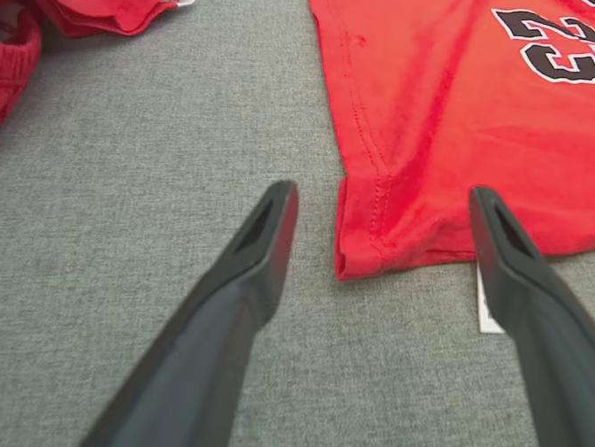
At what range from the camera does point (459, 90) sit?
0.214 m

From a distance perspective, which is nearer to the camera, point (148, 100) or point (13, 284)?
point (13, 284)

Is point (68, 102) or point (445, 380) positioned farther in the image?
point (68, 102)

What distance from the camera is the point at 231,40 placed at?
0.242 m

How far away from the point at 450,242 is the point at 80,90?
0.611 feet

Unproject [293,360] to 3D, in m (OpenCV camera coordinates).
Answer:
(-0.001, 0.046, 0.152)

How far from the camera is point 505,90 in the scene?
21.6 cm

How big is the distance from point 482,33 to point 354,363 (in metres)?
0.215

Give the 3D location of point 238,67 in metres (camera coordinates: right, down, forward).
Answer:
(-0.032, -0.083, 0.228)

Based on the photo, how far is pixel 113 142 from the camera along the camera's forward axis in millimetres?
198

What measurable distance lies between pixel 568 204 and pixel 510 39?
12.6cm

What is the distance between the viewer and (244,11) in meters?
0.260

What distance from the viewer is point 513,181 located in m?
0.183

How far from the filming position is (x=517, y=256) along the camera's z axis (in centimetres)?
8.0

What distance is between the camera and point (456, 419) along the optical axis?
0.143 m

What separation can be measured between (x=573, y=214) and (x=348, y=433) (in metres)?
0.126

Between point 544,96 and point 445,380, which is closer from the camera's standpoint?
point 445,380

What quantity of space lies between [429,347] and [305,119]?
117 millimetres

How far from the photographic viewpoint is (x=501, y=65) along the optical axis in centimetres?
22.8

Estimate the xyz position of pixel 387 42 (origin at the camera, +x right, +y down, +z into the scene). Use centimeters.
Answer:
(5.2, -10.6, 23.8)
